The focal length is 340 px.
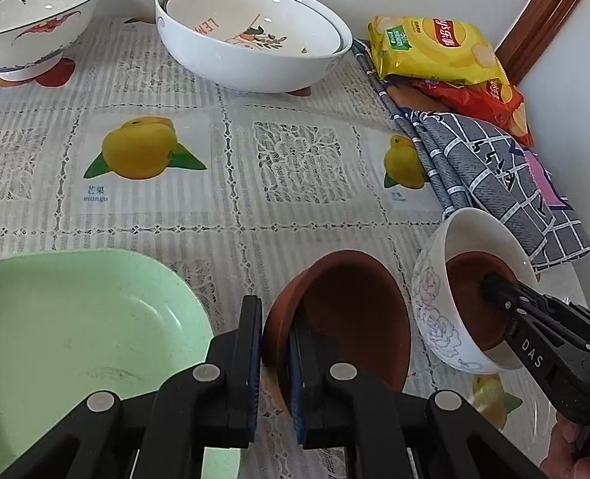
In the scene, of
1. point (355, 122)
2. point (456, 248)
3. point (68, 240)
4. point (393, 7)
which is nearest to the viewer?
point (68, 240)

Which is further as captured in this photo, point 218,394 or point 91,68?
point 91,68

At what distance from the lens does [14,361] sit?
0.409 ft

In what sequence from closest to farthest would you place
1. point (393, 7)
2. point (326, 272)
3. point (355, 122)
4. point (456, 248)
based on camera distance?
point (326, 272) < point (456, 248) < point (355, 122) < point (393, 7)

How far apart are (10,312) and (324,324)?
0.528ft

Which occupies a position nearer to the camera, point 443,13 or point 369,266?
point 369,266

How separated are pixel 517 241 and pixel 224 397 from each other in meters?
0.278

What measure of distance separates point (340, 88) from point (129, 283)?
12.27 inches

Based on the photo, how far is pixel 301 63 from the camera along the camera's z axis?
0.244 m

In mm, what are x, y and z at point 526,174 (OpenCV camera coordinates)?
(295, -76, 354)

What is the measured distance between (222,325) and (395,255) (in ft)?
0.481

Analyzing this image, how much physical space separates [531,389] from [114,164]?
0.411 meters

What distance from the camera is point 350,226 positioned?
0.858 feet

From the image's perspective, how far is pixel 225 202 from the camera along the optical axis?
0.765 ft

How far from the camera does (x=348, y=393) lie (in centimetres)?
7.1

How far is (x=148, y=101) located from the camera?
0.254 m

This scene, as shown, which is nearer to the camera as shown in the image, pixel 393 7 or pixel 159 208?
pixel 159 208

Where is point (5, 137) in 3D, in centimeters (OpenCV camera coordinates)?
(-22.7, -7.8, 18.7)

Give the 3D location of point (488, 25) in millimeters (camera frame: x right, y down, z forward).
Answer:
(368, -385, 462)

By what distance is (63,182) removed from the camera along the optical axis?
0.192m

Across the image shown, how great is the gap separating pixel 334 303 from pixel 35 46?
0.929 ft

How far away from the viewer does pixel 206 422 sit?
0.064m

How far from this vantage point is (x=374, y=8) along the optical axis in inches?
16.06
